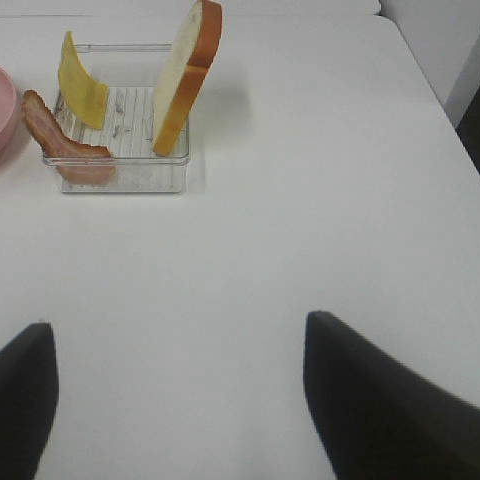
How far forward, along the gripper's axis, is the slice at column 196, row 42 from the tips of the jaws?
~324mm

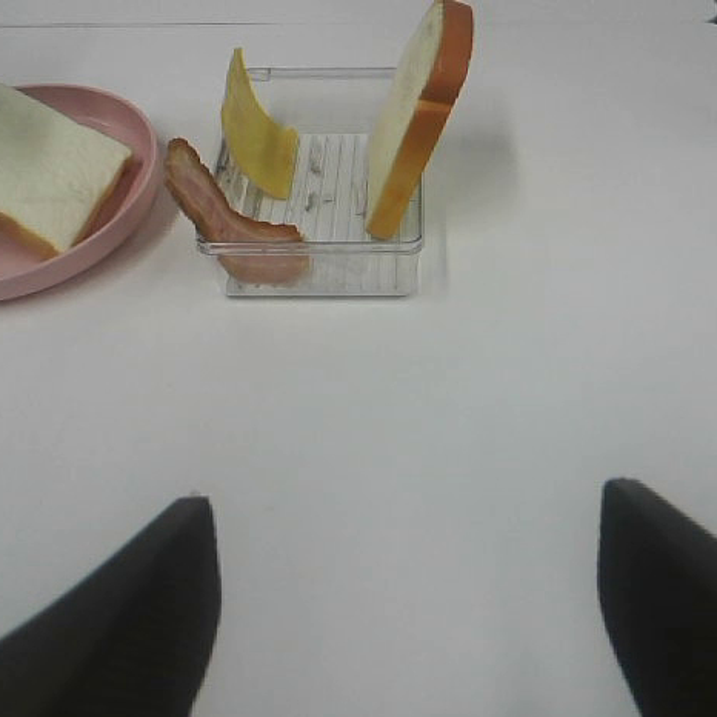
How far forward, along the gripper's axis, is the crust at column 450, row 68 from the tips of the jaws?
~319mm

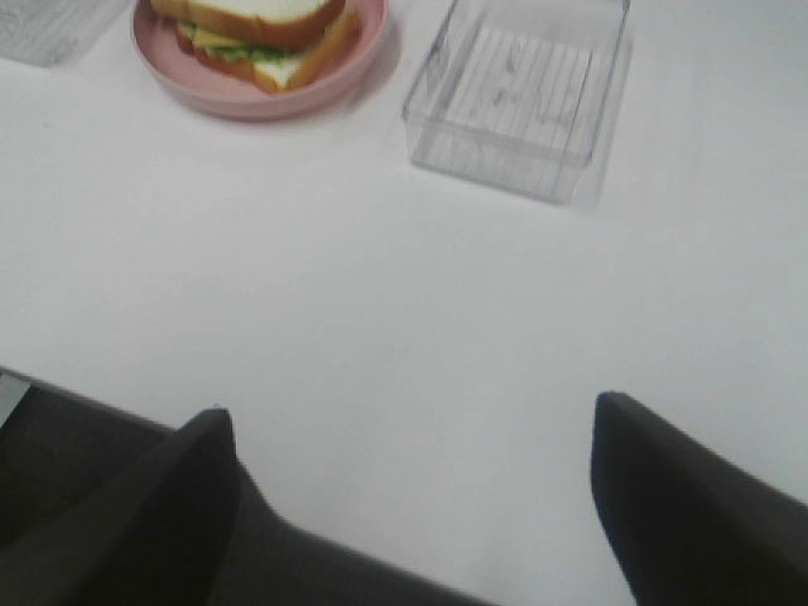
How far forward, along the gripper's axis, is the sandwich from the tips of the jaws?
~404mm

